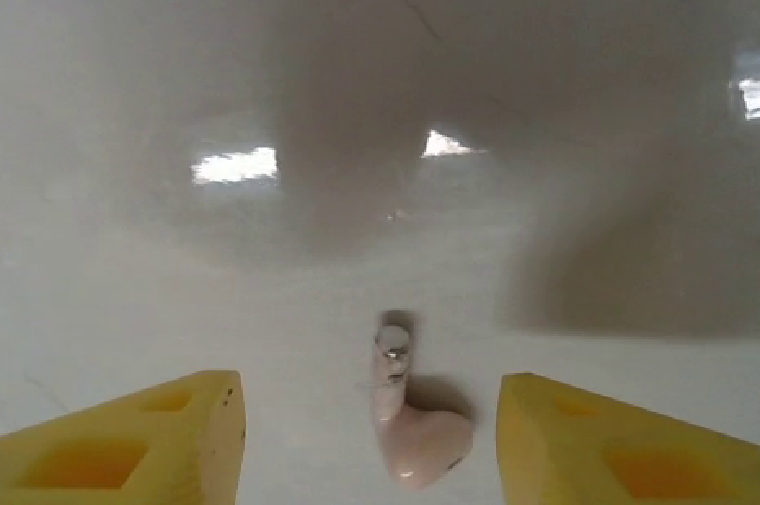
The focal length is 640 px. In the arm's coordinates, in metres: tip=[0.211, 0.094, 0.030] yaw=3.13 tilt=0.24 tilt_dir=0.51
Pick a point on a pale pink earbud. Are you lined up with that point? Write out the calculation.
Pale pink earbud: pixel (421, 442)
Spot straight below the gripper: (391, 321)
Offset right in the image: about 0.007 m
Offset up in the image: about -0.021 m
Image right, in the arm's axes = (cos(yaw), sin(yaw)) = (cos(3.13), sin(3.13)) = (-1.000, 0.012)
Image up, in the arm's axes = (-sin(yaw), cos(yaw)) = (-0.012, -1.000)
Move = offset right * image right + offset up * image up = 0.007 * (-1.000, 0.012) + (-0.021) * (-0.012, -1.000) = (-0.007, 0.021) m
Goal = tip + move = (0.211, 0.094) + (-0.007, 0.021) = (0.204, 0.115) m
Distance to move = sqrt((-0.007)^2 + 0.021^2) = 0.022 m
Lined up (within 0.02 m)? 0.022 >= 0.02, so no
